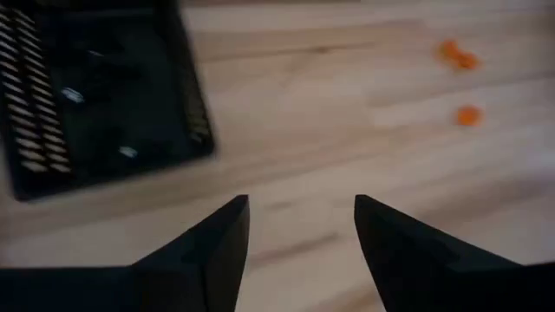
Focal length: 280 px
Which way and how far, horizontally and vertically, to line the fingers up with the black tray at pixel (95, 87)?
Needs 148 mm left and 35 mm up to point at the black tray at pixel (95, 87).
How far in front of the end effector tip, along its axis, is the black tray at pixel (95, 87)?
Approx. 117 mm.
